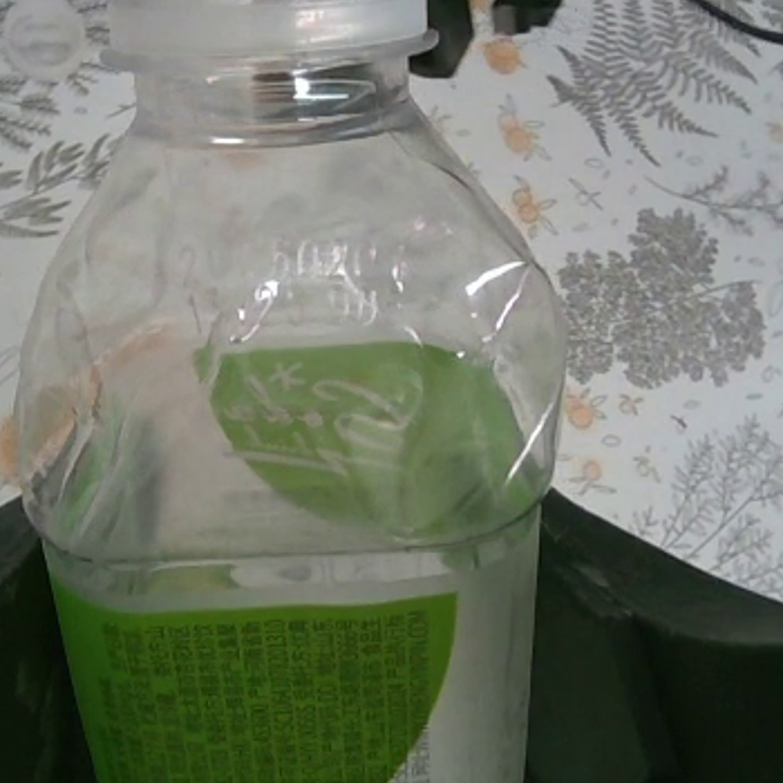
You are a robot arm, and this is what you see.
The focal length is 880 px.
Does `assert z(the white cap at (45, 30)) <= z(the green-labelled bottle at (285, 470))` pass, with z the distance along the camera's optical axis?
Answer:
No.
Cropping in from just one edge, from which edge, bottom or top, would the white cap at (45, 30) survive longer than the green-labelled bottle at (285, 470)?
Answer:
Bottom.
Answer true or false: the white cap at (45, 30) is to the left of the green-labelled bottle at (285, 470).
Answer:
True.
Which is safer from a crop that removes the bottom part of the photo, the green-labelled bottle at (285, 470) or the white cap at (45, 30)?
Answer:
The white cap.
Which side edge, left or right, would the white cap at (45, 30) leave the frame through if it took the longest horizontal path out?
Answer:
Right.
